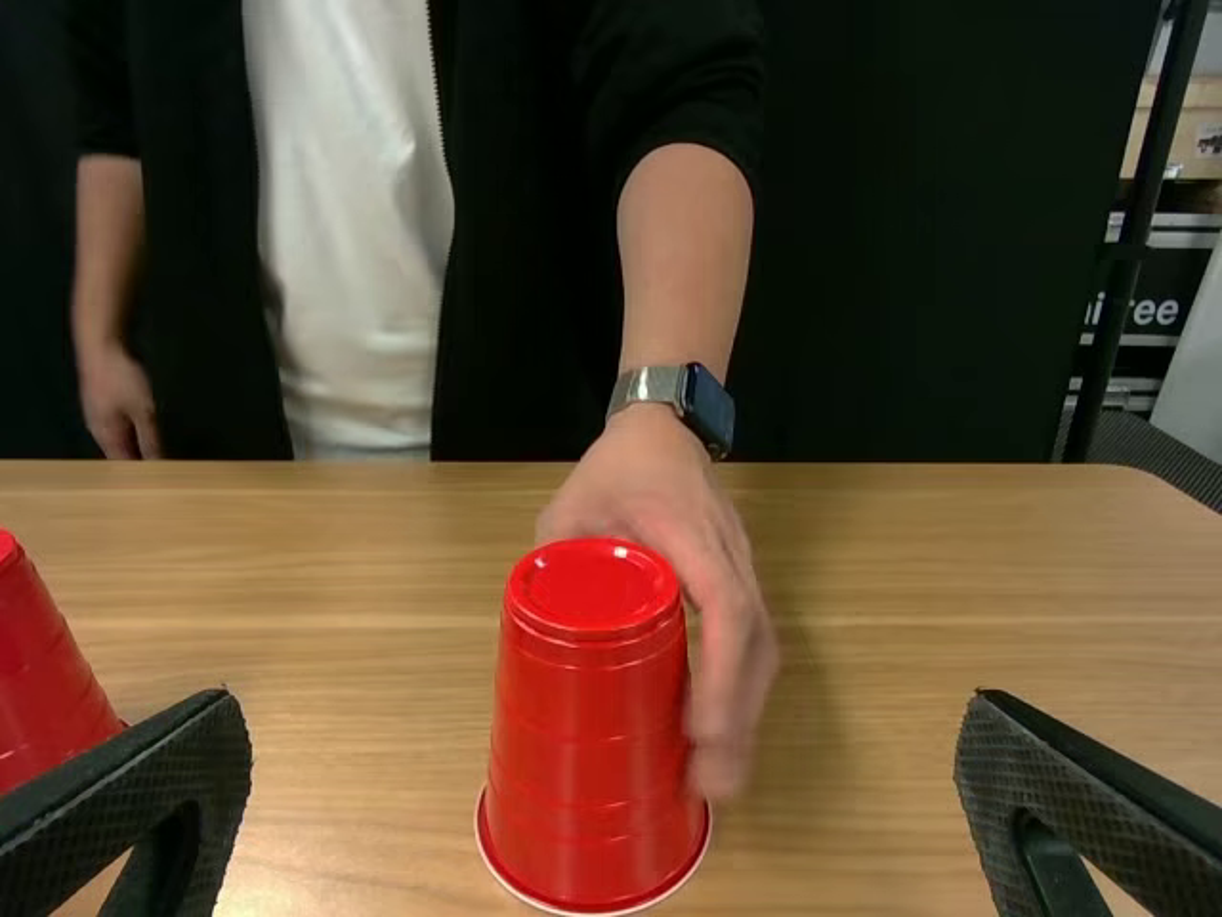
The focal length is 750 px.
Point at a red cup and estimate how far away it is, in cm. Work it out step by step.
Location: (592, 826)
Opposite edges: (493, 726), (682, 726)
Size in the image = 682 - 493 = 189 px
True size ≈ 6.6 cm
Distance from the camera = focal length × true size / size in the image = 750 × 6.6 / 189 = 26.2 cm
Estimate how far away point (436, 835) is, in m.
0.30
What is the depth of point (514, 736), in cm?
25.0
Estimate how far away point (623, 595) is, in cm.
24.3
